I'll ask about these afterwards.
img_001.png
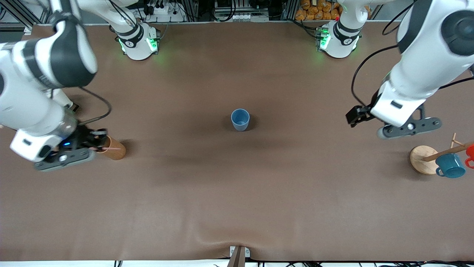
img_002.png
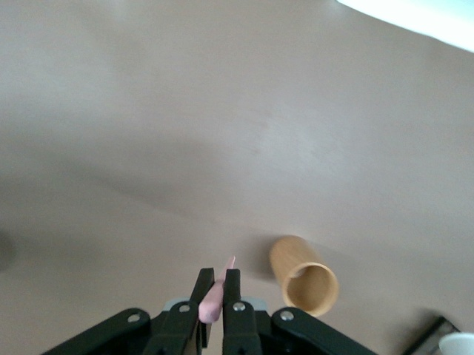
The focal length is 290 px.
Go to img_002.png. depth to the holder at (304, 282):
49 cm.
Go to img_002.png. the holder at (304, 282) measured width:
7 cm.
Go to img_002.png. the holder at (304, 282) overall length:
14 cm.
